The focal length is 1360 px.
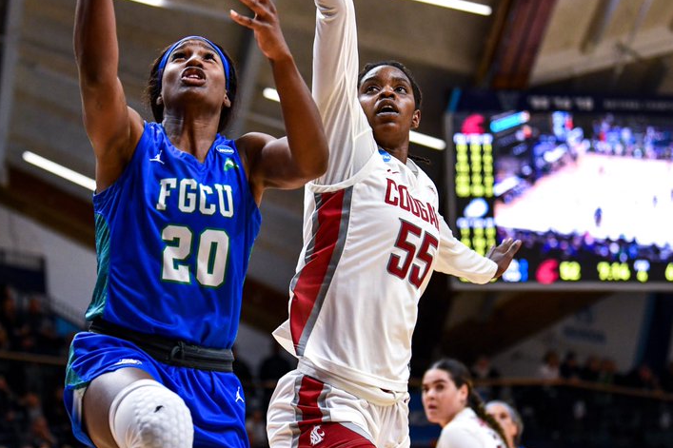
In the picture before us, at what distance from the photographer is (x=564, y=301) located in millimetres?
23214

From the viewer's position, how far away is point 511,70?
57.3ft

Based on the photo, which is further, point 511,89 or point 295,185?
point 511,89

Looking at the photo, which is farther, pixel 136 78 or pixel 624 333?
pixel 624 333

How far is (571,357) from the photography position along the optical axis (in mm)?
22350

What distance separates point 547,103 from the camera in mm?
16379

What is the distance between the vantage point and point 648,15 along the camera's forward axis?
1829 cm

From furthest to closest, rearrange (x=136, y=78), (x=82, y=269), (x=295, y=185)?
(x=82, y=269) → (x=136, y=78) → (x=295, y=185)

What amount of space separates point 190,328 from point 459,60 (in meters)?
14.5

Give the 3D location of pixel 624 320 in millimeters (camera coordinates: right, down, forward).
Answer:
(5596, 1870, 26704)

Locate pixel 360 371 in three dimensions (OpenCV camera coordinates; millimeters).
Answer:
(73, 454, 4194)

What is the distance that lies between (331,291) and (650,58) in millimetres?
15627

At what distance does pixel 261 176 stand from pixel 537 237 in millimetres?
11768

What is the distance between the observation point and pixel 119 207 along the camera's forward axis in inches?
150

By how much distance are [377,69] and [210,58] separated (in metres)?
0.87

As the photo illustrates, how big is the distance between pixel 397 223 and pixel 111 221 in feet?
3.30

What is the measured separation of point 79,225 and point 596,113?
438 inches

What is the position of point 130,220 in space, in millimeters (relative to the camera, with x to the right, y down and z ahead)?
(-578, -11, 3810)

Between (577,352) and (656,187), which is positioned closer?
(656,187)

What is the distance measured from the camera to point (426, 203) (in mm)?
4642

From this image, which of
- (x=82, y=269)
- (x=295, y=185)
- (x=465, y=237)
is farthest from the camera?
(x=82, y=269)

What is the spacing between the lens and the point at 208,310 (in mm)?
3835

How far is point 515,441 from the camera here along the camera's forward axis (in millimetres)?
7534
